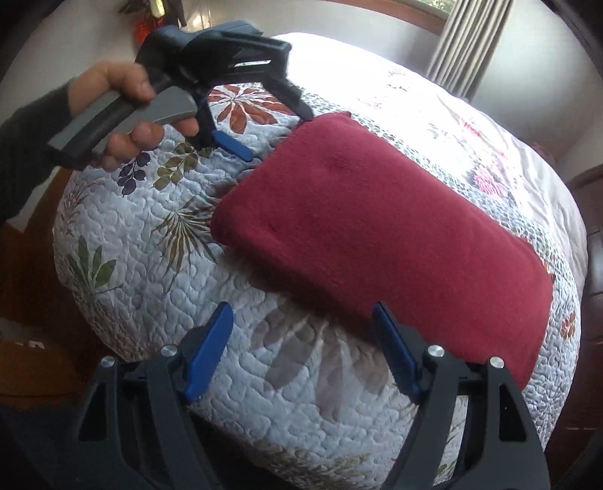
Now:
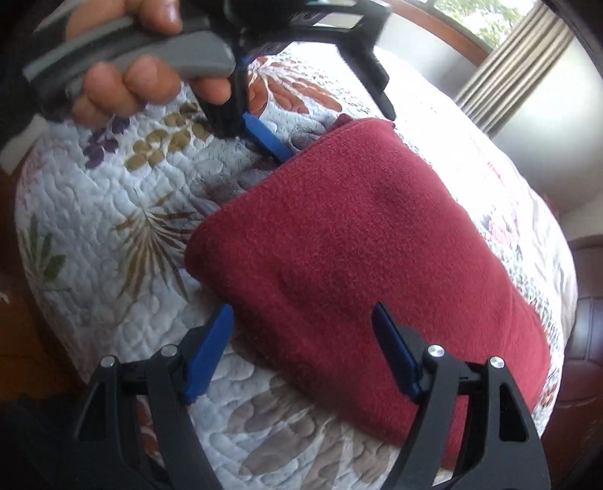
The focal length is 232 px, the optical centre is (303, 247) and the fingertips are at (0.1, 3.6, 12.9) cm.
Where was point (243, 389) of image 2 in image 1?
[259, 311]
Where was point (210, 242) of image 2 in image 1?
[221, 222]
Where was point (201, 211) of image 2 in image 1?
[216, 204]
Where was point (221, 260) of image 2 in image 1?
[232, 231]
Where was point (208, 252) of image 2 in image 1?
[222, 228]
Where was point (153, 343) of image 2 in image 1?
[193, 298]
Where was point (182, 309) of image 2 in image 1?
[213, 269]
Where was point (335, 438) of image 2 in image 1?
[333, 342]
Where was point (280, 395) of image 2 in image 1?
[285, 310]
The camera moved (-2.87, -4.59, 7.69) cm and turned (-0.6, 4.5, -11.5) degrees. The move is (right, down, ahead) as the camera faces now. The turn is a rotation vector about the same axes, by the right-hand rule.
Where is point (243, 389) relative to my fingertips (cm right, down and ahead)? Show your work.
In image 1: (259, 311)
Lens distortion: too large to triangulate
Depth ≈ 12.5 cm
Right of the camera ≈ -3.9 cm
Down from the camera ≈ 9.1 cm
Offset = (right, down, depth) - fingertips = (-3.9, 9.1, 12.5) - (0.1, 3.6, 12.9) = (-4.0, 5.5, -0.4) cm
If I closed now, would that point be between the fingertips? no
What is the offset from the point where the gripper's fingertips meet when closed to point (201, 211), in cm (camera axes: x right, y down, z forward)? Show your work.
In image 1: (216, 204)
Lens distortion: too large to triangulate
Depth ≈ 16.5 cm
Right of the camera ≈ -7.8 cm
Down from the camera ≈ -2.8 cm
Offset = (right, down, depth) - fingertips = (-7.8, -2.8, 16.5) - (0.1, 3.6, 12.9) = (-7.9, -6.4, 3.6) cm
If I closed now, would that point be between the fingertips? no
